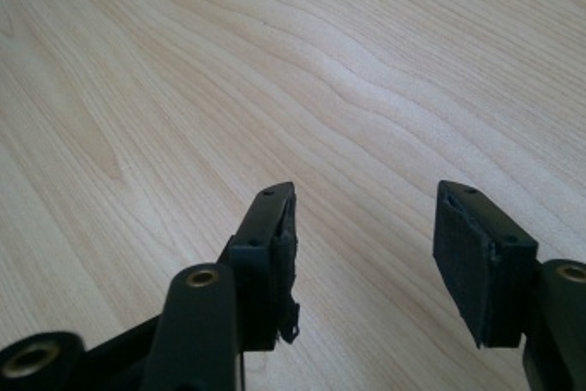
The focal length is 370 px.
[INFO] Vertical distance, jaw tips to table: 2 in
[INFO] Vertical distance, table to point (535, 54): 0 in
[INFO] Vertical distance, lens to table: 6 in
